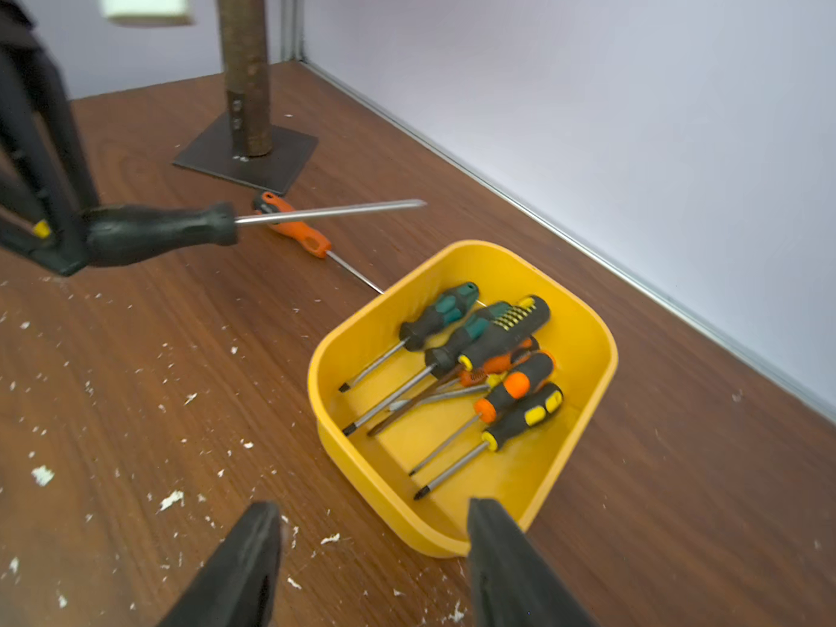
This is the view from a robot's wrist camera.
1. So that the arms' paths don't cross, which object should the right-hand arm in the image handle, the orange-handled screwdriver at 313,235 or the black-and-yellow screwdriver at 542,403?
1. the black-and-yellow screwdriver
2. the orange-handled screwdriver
1. the black-and-yellow screwdriver
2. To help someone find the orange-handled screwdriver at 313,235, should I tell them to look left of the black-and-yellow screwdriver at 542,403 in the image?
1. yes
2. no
1. yes
